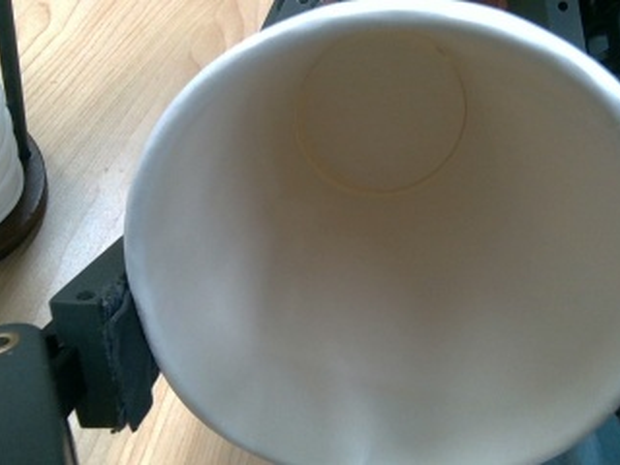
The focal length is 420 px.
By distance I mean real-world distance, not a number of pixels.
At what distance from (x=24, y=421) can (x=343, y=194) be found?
0.301ft

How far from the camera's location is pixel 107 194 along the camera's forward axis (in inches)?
9.04

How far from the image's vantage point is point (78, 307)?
0.201 feet

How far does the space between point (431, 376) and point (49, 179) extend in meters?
0.220

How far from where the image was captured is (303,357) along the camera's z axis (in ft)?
0.291

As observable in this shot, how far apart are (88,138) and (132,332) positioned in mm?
211

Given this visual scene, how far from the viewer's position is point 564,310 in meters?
0.071

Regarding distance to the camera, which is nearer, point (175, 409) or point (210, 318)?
point (210, 318)

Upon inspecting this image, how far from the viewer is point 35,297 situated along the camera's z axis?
0.191m

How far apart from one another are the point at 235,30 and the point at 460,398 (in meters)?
0.341

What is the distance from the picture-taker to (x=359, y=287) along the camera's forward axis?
10.2 centimetres

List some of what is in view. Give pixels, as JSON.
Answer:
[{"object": "cup", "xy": [405, 252]}]

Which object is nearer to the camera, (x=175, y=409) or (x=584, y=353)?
(x=584, y=353)

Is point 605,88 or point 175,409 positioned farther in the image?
point 175,409

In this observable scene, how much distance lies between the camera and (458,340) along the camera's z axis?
85 mm

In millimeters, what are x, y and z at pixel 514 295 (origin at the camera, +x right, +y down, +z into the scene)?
(38, 12, 78)

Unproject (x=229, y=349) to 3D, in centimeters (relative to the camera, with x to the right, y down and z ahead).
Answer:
(-1.5, 2.3, 8.1)

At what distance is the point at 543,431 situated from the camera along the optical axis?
0.069 meters
